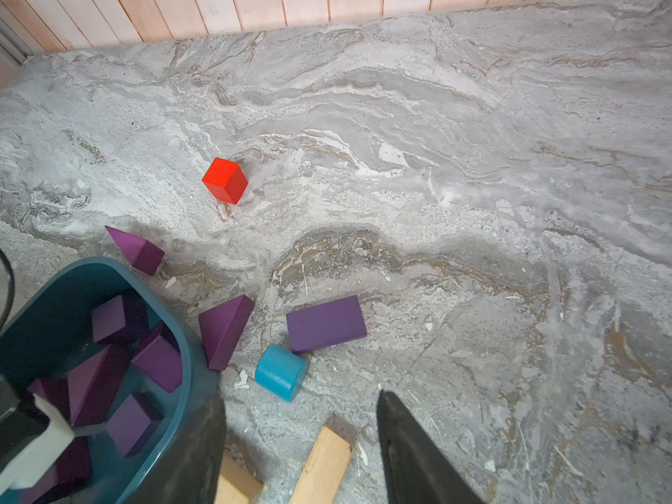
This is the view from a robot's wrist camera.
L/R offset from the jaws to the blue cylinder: left: 17 mm
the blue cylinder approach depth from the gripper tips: 82 mm
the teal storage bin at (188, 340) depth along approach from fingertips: 83 mm
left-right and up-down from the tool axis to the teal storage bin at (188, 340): left: 80 mm; down: 51 mm
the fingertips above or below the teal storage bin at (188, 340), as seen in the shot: below
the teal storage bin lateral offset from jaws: left: 80 mm
